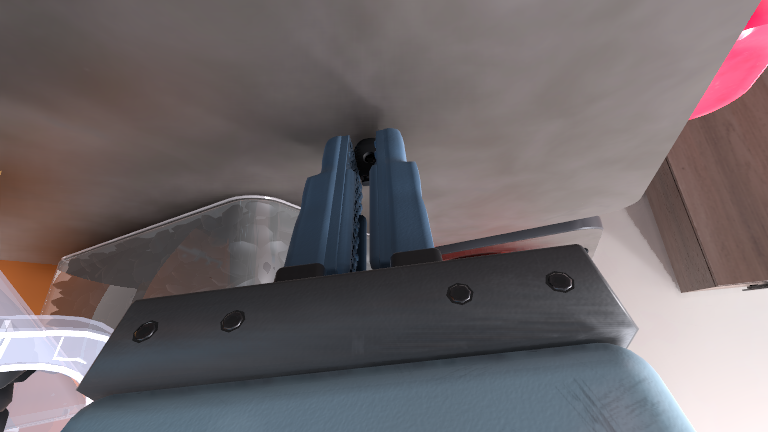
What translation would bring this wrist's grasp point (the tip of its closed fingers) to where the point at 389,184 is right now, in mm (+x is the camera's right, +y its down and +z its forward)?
(9, 15, -43)

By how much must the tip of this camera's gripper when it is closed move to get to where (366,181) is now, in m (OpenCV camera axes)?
(-0.001, 0.009, 0.005)

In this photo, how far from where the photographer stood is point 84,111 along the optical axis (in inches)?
5.07

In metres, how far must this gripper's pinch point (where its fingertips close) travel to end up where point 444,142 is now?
0.046

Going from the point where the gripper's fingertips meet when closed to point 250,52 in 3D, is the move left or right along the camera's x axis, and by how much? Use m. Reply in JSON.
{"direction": "left", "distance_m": 0.036}

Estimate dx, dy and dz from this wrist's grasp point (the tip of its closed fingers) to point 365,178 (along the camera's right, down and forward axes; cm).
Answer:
(-0.2, 0.7, 0.6)

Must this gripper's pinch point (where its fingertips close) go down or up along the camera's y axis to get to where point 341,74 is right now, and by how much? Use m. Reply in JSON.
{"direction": "up", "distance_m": 0.026}

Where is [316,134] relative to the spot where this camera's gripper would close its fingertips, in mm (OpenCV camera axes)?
(-24, -13, 5)

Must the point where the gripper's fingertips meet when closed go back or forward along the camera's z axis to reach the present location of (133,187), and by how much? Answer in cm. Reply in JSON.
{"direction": "forward", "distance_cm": 4.0}

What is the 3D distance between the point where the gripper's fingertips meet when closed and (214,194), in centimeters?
11.5

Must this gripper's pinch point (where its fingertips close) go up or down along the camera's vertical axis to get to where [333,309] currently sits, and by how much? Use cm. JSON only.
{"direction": "down", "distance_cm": 4.2}

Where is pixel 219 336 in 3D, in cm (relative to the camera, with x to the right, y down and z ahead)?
(-3.0, 2.2, 6.3)

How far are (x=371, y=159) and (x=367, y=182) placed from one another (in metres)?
0.012

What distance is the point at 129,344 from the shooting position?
0.211ft

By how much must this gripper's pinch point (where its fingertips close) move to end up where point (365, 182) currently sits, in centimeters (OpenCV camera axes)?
(-0.2, 0.9, 0.5)

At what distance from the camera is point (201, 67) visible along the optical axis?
0.371 ft

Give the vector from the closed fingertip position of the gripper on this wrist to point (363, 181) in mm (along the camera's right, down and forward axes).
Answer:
(-2, 9, 5)

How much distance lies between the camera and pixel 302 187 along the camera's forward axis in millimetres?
211
